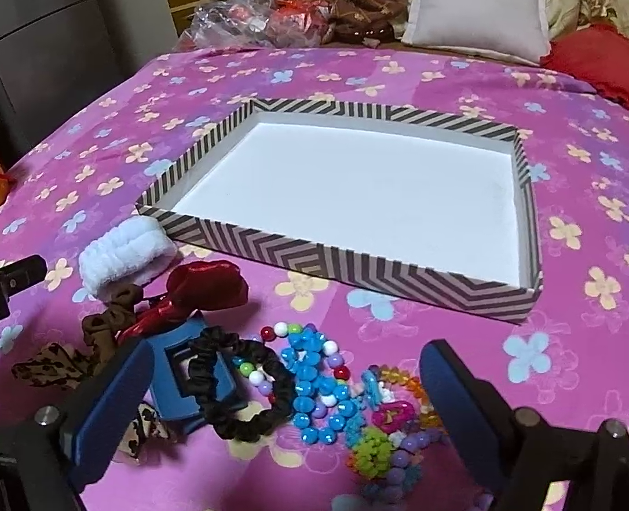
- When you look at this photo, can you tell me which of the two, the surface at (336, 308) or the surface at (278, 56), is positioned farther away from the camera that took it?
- The surface at (278, 56).
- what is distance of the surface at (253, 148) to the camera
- 40.0 cm.
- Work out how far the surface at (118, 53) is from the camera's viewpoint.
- 142.8 cm.
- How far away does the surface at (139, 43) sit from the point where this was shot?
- 138.7 cm.
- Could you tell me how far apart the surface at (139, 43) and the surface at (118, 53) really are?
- 15.9 cm.
